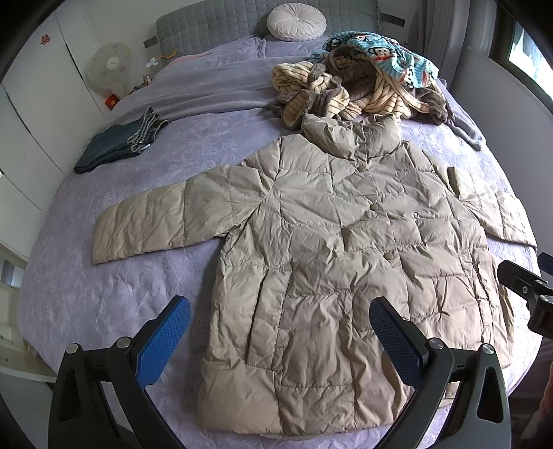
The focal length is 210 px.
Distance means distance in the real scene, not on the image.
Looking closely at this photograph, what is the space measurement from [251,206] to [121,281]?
12.04 inches

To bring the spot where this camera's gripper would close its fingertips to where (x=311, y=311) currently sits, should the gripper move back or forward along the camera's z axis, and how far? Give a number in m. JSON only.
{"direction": "forward", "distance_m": 0.133}

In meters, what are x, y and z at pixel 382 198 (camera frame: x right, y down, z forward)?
(0.191, -0.067, 0.357)

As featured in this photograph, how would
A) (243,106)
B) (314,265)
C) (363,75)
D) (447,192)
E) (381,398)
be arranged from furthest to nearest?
(243,106) > (363,75) > (447,192) > (314,265) > (381,398)

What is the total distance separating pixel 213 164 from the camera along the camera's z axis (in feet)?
1.497

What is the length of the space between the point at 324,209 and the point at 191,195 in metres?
0.254

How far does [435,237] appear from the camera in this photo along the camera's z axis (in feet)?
0.953

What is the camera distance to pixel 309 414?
190mm

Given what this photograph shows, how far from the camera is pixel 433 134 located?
0.447m

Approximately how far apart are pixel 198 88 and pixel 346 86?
1.935ft

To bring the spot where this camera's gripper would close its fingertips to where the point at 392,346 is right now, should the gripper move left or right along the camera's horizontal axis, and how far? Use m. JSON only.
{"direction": "right", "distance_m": 0.051}

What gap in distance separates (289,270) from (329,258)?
0.200 ft

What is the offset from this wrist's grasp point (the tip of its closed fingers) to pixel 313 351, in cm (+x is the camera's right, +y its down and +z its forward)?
(4.3, 10.9, 10.5)

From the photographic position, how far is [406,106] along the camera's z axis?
0.465m

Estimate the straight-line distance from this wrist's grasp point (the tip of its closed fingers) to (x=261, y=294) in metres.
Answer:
0.162

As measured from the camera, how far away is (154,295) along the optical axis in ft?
1.067

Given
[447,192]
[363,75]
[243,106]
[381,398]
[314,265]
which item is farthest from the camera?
[243,106]

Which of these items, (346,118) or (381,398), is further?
(346,118)

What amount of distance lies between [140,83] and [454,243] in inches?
88.44

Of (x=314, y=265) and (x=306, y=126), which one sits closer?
(x=314, y=265)

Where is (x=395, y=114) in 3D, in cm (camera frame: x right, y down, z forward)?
(32.7, -33.8, 46.3)

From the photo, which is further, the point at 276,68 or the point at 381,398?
the point at 276,68

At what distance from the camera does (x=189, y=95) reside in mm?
625

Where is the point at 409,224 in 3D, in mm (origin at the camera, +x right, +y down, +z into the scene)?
(218, -18, 310)

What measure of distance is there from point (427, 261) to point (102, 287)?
2.005 ft

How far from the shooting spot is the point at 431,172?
14.32 inches

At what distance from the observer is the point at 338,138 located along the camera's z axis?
39.0cm
